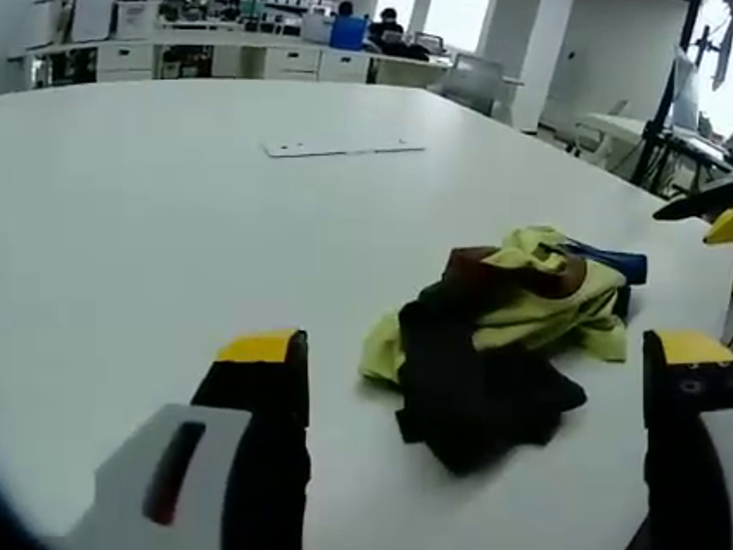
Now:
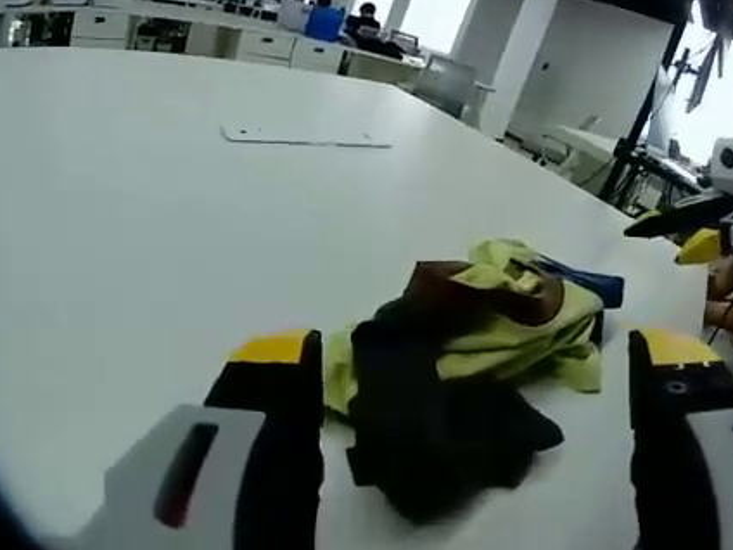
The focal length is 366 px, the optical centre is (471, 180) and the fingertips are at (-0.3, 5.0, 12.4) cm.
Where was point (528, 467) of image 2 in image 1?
[556, 426]
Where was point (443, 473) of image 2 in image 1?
[476, 433]
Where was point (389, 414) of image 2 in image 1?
[431, 382]
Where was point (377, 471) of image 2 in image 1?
[423, 431]
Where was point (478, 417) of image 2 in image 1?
[509, 383]
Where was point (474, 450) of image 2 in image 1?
[503, 414]
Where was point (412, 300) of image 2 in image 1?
[449, 282]
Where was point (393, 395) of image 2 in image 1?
[434, 365]
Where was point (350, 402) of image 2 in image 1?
[399, 370]
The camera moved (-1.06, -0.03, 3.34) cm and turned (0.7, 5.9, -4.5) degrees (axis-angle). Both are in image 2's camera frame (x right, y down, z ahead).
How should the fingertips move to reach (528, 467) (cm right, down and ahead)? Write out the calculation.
Match in image 1: (556, 426)
Lens distortion: too large to triangulate
Estimated depth ≈ 16.3 cm
Right of the camera ≈ 3.3 cm
Down from the camera ≈ 16.8 cm
Offset = (right, down, depth) - fingertips = (3.3, 16.8, 16.3) - (-0.3, 5.0, 12.4) = (3.6, 11.8, 3.9) cm
Is that point where the fingertips would close? no
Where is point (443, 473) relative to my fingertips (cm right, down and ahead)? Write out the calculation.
Match in image 1: (476, 433)
Lens distortion: too large to triangulate
Estimated depth ≈ 13.7 cm
Right of the camera ≈ -1.4 cm
Down from the camera ≈ 14.4 cm
Offset = (right, down, depth) - fingertips = (-1.4, 14.4, 13.7) - (-0.3, 5.0, 12.4) = (-1.1, 9.4, 1.3) cm
Is that point where the fingertips would close? no
